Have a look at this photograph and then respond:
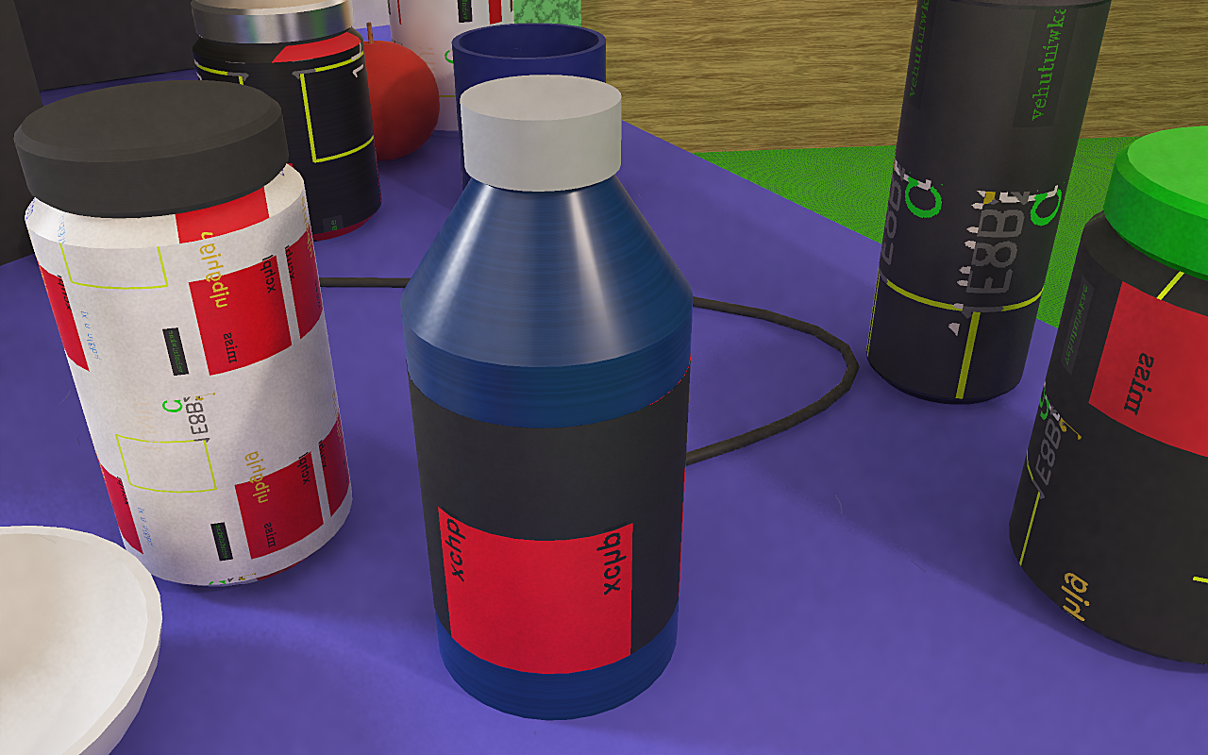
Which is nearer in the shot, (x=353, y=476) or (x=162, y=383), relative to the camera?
(x=162, y=383)

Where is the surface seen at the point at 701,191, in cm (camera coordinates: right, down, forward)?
(4.9, -9.3, 52.4)

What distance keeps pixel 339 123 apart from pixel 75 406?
0.165m

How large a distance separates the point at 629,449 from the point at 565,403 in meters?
0.019

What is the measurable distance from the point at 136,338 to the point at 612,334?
11.1cm

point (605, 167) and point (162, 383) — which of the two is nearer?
point (605, 167)

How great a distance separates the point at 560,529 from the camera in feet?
0.688

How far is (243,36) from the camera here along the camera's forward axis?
420 mm

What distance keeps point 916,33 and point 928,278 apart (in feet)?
0.244

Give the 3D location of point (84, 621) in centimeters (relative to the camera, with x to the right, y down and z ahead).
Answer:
(-12.4, 5.8, 25.0)

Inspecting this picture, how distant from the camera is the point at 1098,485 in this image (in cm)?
24.1

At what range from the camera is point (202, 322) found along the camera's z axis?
23.2 cm

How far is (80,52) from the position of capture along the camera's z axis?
0.675m

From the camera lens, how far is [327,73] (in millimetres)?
435

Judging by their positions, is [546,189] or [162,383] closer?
[546,189]

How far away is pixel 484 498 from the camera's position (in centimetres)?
20.9

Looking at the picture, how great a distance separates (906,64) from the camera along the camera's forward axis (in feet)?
10.099
